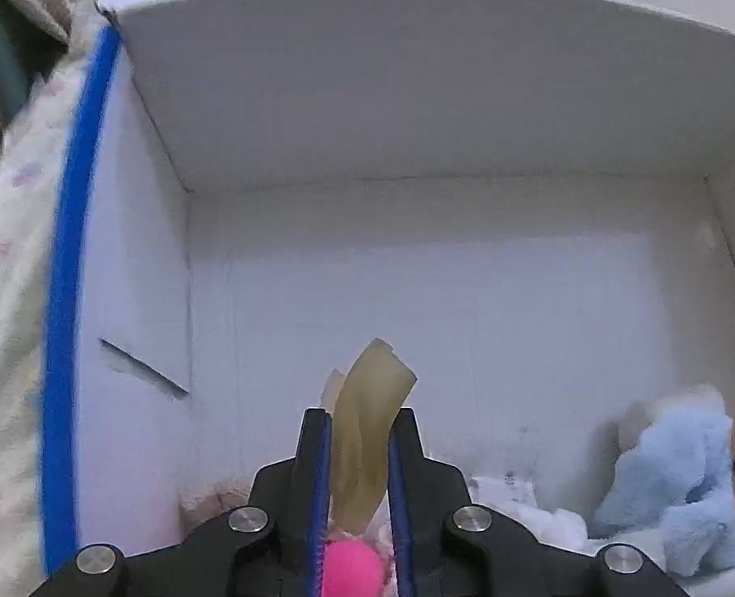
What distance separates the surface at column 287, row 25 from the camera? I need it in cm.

About 15.7 cm from the camera.

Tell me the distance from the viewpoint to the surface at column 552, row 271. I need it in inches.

I'd say 9.6 in.

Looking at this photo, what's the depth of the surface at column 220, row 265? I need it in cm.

Its depth is about 23.7 cm.

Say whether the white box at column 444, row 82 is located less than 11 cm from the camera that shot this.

no

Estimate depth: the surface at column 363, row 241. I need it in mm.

About 244 mm from the camera.

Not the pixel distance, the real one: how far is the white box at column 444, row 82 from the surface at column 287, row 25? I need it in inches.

It comes to 2.8 in.

